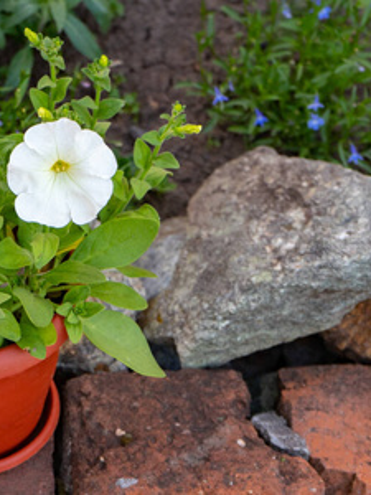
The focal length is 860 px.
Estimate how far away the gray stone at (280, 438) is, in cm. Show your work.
Edges: (260, 412), (306, 459)
Physical size ≈ 19.5 cm
Size in the image = sqrt((306 - 260)^2 + (459 - 412)^2) = 66 px
Distance from the camera = focal length * physical size / size in the image = 860 * 19.5 / 66 = 254.1 cm
